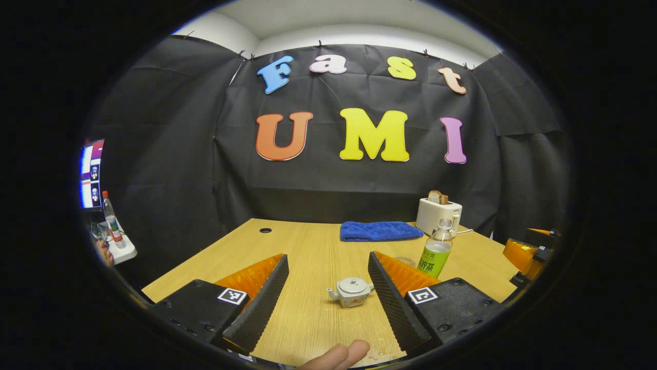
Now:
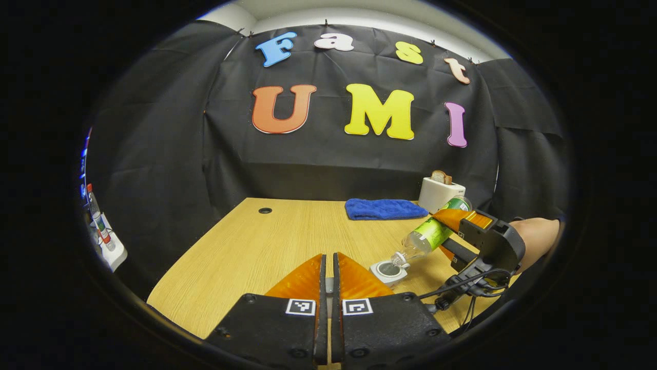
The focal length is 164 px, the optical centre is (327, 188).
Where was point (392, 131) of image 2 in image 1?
[387, 154]
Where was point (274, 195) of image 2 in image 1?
[276, 217]
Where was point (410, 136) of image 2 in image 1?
[405, 158]
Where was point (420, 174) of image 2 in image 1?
[417, 195]
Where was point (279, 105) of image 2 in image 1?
[279, 132]
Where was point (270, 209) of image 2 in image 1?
[270, 229]
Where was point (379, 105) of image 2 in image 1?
[372, 128]
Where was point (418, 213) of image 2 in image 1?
[411, 234]
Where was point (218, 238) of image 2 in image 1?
[220, 251]
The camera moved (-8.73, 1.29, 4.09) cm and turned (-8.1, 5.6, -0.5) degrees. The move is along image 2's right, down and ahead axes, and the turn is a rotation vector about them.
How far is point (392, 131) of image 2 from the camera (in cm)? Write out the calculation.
Same point in image 1: (387, 154)
Lens distortion: too large to triangulate
Depth by eye: about 67.6 cm
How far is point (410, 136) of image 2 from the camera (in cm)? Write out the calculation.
Same point in image 1: (405, 158)
Lens distortion: too large to triangulate
Depth by eye: about 67.7 cm
